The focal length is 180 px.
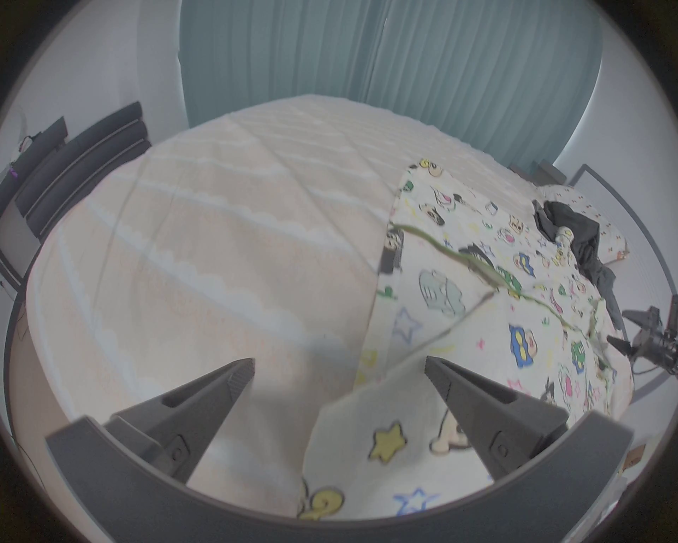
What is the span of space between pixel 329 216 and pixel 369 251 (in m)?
0.052

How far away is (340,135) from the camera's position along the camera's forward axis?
0.334m

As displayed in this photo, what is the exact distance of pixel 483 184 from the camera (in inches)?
14.64

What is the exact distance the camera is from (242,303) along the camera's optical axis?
10.7 centimetres

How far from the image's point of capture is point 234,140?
0.260 metres

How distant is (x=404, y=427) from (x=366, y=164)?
0.305m

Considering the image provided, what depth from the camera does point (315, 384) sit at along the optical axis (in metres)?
0.089

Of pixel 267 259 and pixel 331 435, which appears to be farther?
pixel 267 259

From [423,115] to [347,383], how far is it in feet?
5.146

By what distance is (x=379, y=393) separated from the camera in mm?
84

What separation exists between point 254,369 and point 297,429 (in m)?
0.039

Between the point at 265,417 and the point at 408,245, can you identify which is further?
the point at 408,245

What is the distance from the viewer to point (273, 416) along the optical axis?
0.076m

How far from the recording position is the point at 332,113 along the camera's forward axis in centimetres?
50.5

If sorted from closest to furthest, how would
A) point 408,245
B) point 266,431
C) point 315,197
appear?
point 266,431 < point 408,245 < point 315,197

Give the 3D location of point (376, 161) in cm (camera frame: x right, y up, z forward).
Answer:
(6.7, 18.9, 28.0)

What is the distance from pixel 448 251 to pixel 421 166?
20.4cm

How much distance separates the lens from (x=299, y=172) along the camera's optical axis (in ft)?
0.704

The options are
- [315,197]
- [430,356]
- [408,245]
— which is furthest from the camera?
[315,197]

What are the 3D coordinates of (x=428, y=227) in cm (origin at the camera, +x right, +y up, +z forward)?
(9.1, 4.5, 17.0)

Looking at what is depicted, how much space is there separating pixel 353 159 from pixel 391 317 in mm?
255

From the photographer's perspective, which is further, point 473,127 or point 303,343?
point 473,127

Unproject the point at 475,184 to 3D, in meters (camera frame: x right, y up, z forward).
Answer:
(0.335, 0.211, 0.351)
